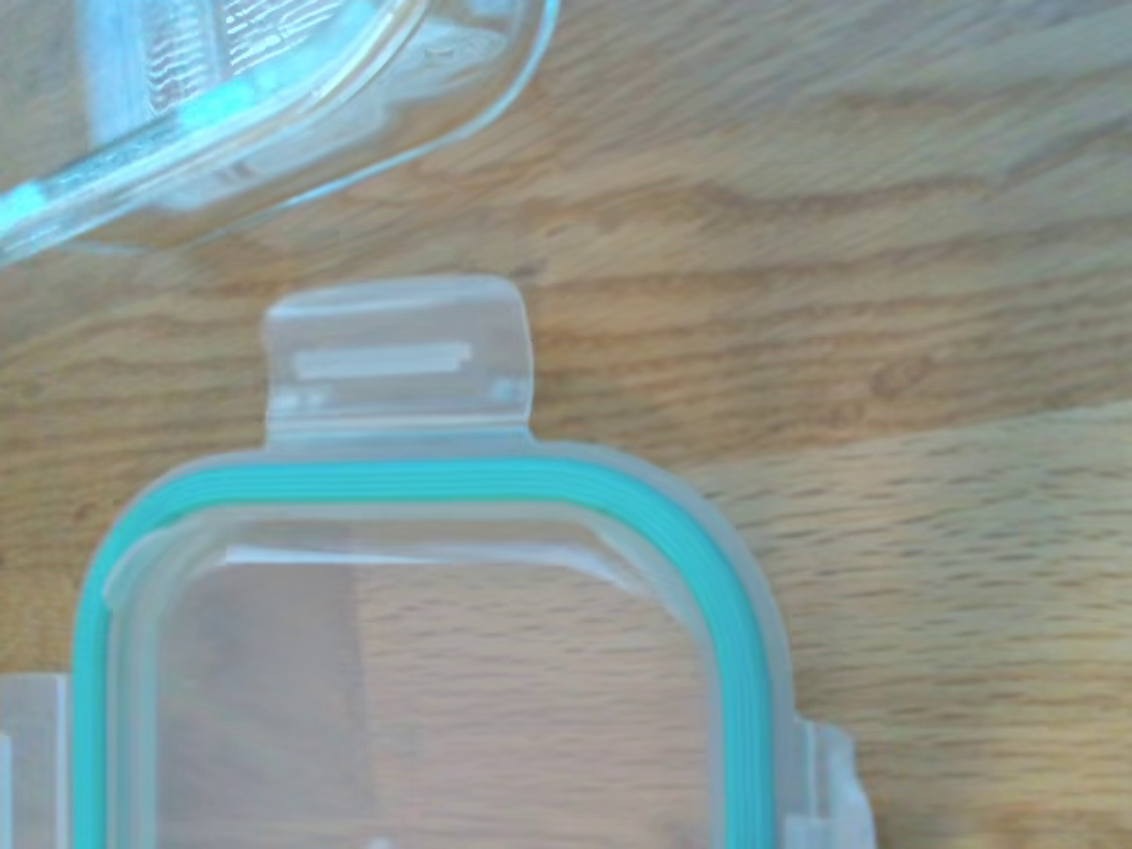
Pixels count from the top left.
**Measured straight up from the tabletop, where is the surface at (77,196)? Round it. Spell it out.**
five centimetres

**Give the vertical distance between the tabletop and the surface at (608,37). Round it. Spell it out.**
zero centimetres

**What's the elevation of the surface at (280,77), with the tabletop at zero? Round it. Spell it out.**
five centimetres

